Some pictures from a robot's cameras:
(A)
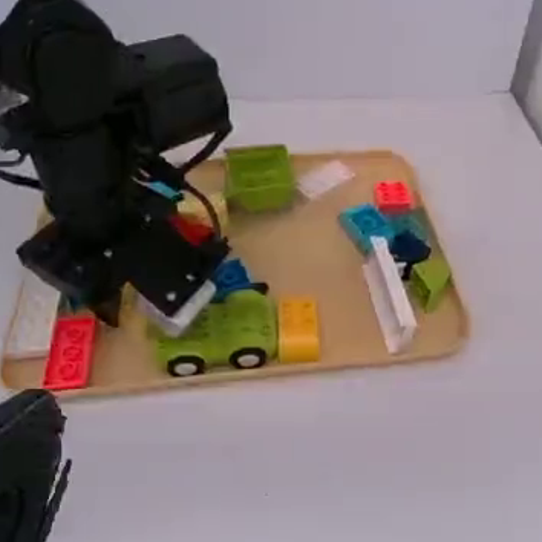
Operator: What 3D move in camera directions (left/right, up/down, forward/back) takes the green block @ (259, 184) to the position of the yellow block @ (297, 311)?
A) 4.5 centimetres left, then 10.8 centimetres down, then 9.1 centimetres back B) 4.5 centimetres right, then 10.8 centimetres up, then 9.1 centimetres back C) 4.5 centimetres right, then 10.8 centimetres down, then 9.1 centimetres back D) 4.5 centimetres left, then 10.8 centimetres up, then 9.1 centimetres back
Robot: C) 4.5 centimetres right, then 10.8 centimetres down, then 9.1 centimetres back
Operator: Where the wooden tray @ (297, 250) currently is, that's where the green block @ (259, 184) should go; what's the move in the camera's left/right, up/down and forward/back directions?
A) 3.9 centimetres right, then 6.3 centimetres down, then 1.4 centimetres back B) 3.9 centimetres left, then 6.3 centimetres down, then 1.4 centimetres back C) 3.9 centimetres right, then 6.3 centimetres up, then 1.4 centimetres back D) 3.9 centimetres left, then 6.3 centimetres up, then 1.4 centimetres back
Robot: A) 3.9 centimetres right, then 6.3 centimetres down, then 1.4 centimetres back
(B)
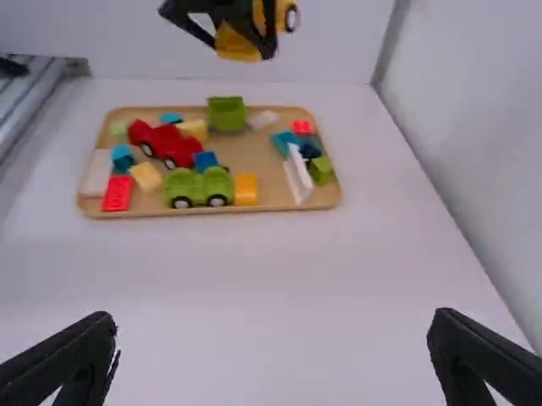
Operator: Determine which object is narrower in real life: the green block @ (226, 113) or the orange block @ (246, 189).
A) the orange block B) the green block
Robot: A) the orange block
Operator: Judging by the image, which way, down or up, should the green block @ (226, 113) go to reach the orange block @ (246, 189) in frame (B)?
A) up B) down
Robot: B) down
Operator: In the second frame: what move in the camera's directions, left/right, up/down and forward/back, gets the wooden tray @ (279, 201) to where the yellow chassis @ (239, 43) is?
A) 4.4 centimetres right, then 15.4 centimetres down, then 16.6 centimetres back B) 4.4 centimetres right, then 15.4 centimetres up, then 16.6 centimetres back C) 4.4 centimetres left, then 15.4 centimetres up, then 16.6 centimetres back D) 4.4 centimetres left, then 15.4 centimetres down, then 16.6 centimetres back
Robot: C) 4.4 centimetres left, then 15.4 centimetres up, then 16.6 centimetres back
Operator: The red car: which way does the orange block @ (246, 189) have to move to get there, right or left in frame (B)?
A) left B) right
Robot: A) left
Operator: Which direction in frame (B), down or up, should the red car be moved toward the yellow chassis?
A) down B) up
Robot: B) up
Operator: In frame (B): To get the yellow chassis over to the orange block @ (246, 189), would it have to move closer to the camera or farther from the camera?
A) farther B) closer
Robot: A) farther
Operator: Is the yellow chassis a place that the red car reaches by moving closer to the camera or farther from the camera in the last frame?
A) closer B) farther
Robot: A) closer
